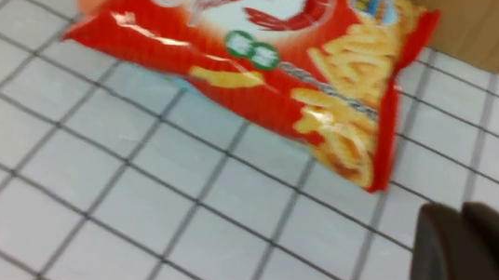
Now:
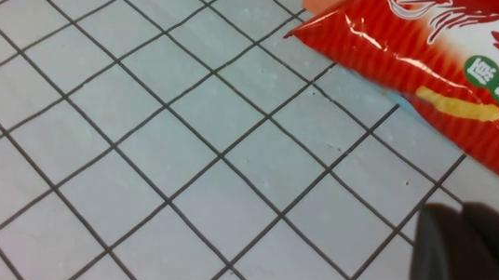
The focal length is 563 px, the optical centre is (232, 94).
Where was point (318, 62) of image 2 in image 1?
[101, 62]
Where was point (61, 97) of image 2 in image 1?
out of view
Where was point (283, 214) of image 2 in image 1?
[88, 214]
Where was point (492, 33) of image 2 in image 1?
[243, 8]
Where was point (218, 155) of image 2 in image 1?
[11, 174]
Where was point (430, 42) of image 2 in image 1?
[192, 24]
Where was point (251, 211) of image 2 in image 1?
[54, 220]
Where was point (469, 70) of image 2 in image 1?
[229, 44]
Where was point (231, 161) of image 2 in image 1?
[27, 176]
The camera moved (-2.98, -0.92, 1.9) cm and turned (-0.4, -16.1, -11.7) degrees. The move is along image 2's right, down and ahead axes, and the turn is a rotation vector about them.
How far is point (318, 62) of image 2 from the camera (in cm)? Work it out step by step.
Match in image 1: (101, 62)
Lens distortion: small
Corrected for the turn = (101, 62) rotated by (0.4, 16.1, 11.7) degrees = (270, 49)
Parallax in x = 270 - 318 = -48 px
Pixels from centre = 270 - 232 = 38 px
Depth = (focal length × move right - pixels from centre × move ahead) / parallax = (563 × (-2.98) - 38 × 1.9) / (-48) = (-1677.74 - 72.2) / (-48) = -1749.94 / (-48) = 36.5 cm
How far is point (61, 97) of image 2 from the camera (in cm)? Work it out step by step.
Match in image 1: out of view, so can't triangulate
Estimated depth ≈ 34.2 cm
